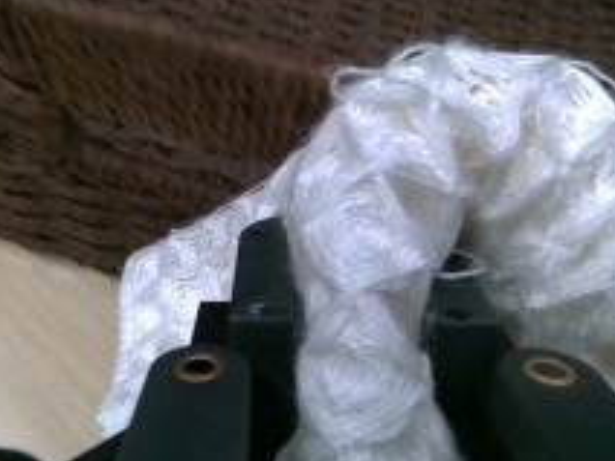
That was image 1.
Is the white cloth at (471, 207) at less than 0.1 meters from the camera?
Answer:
Yes
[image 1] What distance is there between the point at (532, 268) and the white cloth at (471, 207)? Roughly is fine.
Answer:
Just about 0.01 meters.
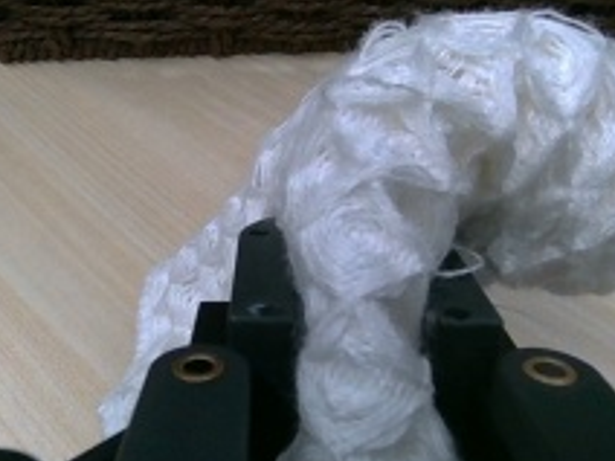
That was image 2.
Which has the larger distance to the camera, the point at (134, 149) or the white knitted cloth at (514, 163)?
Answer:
The point at (134, 149), I'd say.
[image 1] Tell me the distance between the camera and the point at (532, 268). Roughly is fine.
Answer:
About 0.09 meters from the camera.
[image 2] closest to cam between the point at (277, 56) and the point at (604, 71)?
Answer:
The point at (604, 71) is nearer.
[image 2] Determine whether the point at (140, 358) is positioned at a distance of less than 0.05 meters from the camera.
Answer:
No
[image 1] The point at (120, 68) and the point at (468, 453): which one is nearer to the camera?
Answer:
The point at (468, 453) is nearer the lens.
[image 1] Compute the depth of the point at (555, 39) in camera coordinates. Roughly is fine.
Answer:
About 0.30 meters.
